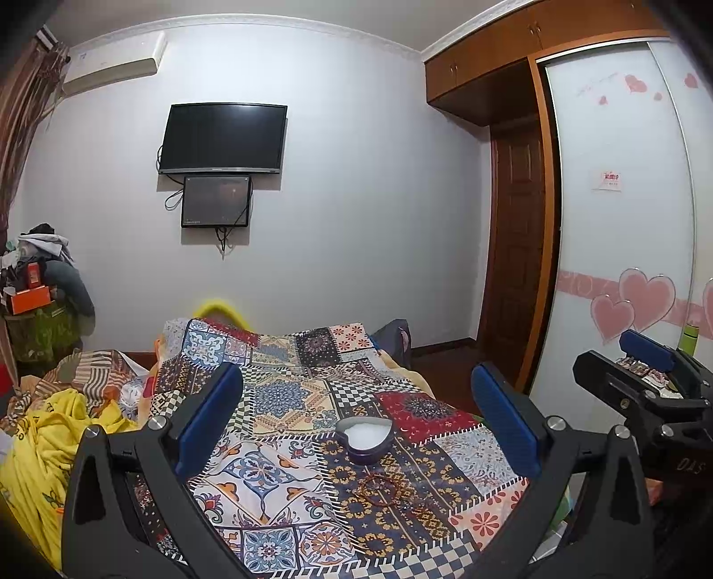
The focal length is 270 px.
spatial distance the surface at (173, 171) to the TV @ (223, 138) (meters): 0.33
the TV @ (223, 138) depth estimate (meters): 1.22
the patchwork bedspread @ (285, 401) camera distance (meters): 0.52
estimated depth of the surface at (173, 171) (meters): 1.15
depth of the surface at (428, 486) (meters): 0.30
farthest of the surface at (401, 54) and the heart-shaped purple jewelry box @ (364, 439): surface at (401, 54)
